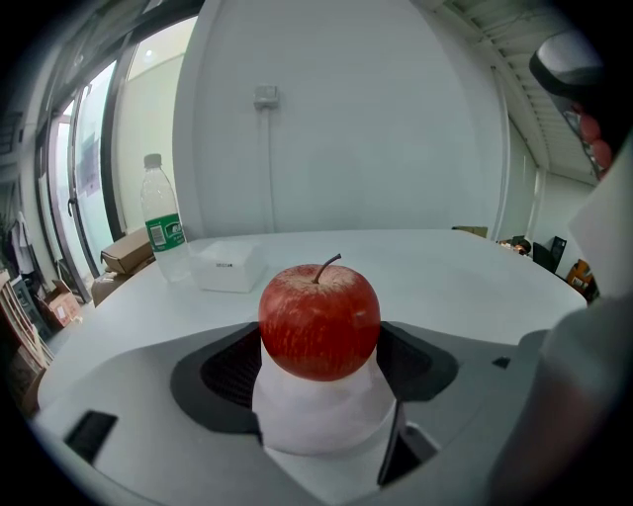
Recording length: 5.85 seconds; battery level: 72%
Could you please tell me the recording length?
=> 5.85 seconds
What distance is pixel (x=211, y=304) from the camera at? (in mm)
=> 175 mm or so.
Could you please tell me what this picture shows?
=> A red apple rests on a rounded white object between dark gripper fingers at a white table, with a plastic bottle and a white box behind it.
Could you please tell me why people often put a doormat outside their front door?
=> It lets people wipe dirt off their shoes before going inside.
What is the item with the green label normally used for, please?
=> It is normally used for holding something to drink.
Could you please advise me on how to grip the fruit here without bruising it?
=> Gently, with light, even pressure.
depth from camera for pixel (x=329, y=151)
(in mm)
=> 494 mm or so.
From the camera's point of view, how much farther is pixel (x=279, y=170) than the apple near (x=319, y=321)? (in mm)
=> Looks like 436 mm.
